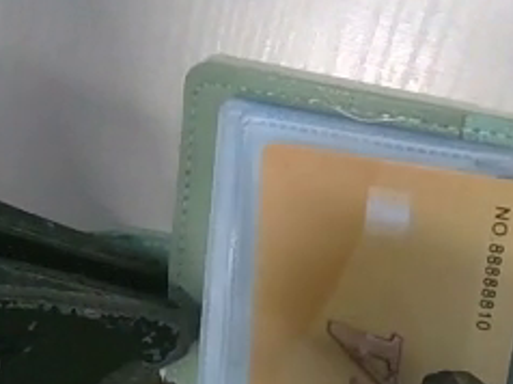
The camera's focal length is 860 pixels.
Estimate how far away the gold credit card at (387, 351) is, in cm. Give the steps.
Physical size ≈ 5.3 cm
Edge pixels: (252, 327), (507, 373)
Size in pixels = √((507 - 252)² + (373 - 327)²) = 259 px
Distance = focal length × physical size / size in pixels = 860 × 5.3 / 259 = 17.6 cm
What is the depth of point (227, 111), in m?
0.17
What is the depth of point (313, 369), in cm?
17.7
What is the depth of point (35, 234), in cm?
17.0
